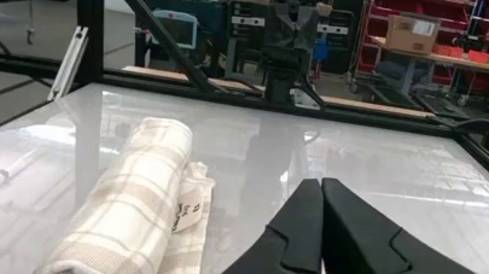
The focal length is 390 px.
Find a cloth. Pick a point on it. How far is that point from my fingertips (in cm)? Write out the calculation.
Where the fingertips would meet: pixel (324, 194), depth ≈ 10.9 cm
Cloth: pixel (112, 244), depth ≈ 24.5 cm
Ahead = object depth - fingertip depth = 24.5 - 10.9 = 13.6 cm
Right of the fingertips ≈ -12.0 cm
Down from the fingertips ≈ 5.5 cm
Straight-line distance = √(ahead² + right² + down²) = √(13.6² + (-12.0)² + 5.5²) = 19.0 cm
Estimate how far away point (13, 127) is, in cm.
50.6
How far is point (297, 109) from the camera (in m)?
0.731
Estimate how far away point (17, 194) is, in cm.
37.5
